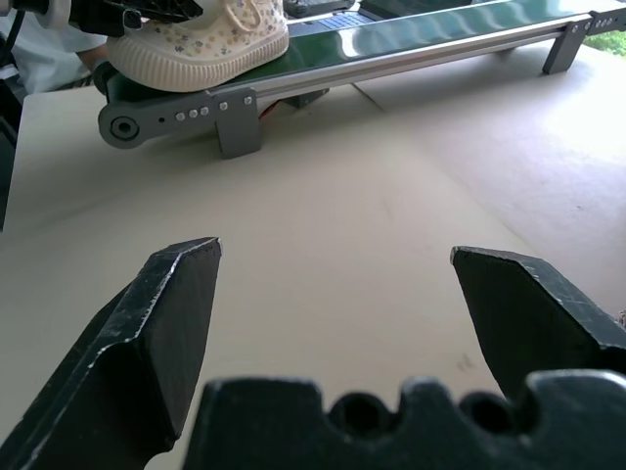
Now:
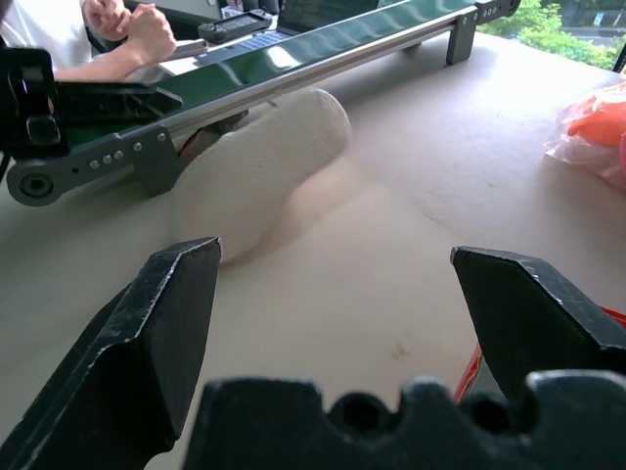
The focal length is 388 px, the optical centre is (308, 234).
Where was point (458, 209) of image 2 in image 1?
[541, 226]
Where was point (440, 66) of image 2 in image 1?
[535, 74]
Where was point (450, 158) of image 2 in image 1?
[537, 172]
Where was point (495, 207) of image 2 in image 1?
[582, 231]
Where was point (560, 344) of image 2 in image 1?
on the gripper
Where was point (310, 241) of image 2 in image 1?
[382, 232]
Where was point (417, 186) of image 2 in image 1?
[498, 195]
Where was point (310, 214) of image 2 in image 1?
[383, 205]
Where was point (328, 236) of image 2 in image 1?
[400, 230]
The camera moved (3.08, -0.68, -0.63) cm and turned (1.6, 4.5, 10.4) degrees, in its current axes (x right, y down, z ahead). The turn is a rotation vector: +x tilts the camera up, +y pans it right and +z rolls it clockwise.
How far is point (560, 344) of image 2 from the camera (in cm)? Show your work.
Match in image 1: it moves with the camera, so can't triangulate
Depth by eye ≈ 6.4 cm
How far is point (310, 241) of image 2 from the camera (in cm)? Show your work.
Match in image 1: (382, 232)
Lens distortion: small
With the camera's turn undone = (382, 232) rotated by (-1.6, -4.5, -10.4) degrees = (350, 232)
Parallax in x = 350 − 310 = 40 px
Pixels from centre = 350 − 308 = 42 px
Depth = (focal length × move right − pixels from centre × move ahead) / parallax = (388 × 3.08 − 42 × (-0.63)) / 40 = (1195.04 − (-26.46)) / 40 = 1221.5 / 40 = 30.5 cm
